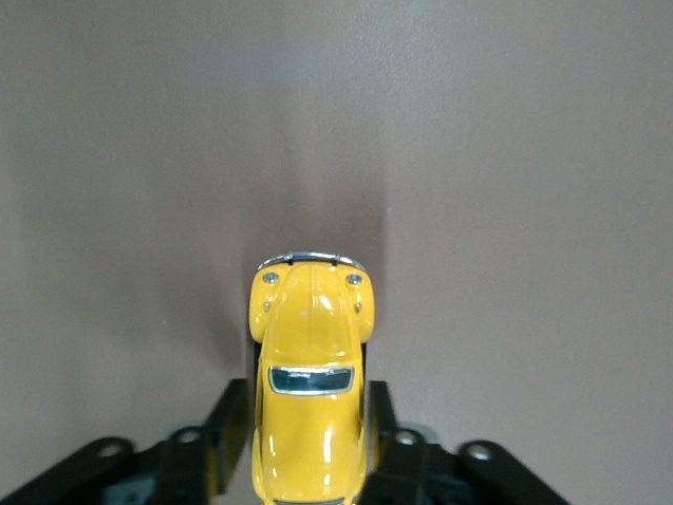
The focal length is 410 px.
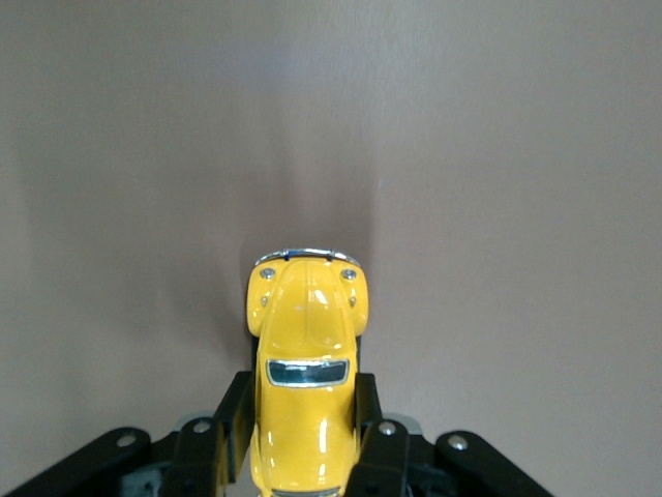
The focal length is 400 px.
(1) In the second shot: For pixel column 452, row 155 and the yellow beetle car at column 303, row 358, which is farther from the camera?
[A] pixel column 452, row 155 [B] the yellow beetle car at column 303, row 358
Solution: [A] pixel column 452, row 155
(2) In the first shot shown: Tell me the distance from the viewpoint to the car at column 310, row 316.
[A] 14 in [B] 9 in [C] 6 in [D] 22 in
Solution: [C] 6 in
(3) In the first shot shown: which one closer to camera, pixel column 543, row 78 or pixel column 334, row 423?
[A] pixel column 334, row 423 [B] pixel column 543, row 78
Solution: [A] pixel column 334, row 423
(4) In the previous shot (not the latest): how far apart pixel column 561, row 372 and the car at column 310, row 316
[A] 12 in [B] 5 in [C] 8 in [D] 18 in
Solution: [B] 5 in
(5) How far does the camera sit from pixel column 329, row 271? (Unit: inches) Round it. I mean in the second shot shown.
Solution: 6 in.
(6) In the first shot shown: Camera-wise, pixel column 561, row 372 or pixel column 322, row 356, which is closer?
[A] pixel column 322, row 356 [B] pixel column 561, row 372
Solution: [A] pixel column 322, row 356
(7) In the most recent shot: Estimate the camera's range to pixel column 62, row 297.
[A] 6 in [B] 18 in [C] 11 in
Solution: [A] 6 in
